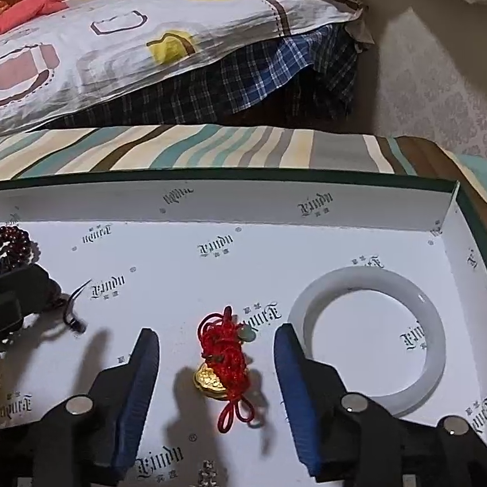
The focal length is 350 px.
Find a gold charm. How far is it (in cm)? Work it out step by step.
Pixel: (207, 382)
Opposite edges: (196, 370), (225, 399)
Size in the image = sqrt((225 - 196)**2 + (399 - 370)**2) = 41 px
Physical size ~ 1.6 cm
Depth = focal length * physical size / size in the image = 350 * 1.6 / 41 = 13.7 cm
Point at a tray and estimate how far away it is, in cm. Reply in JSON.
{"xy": [172, 248], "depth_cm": 18.3}
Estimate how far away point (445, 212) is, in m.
0.16
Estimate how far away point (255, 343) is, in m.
0.14
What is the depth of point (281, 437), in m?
0.11
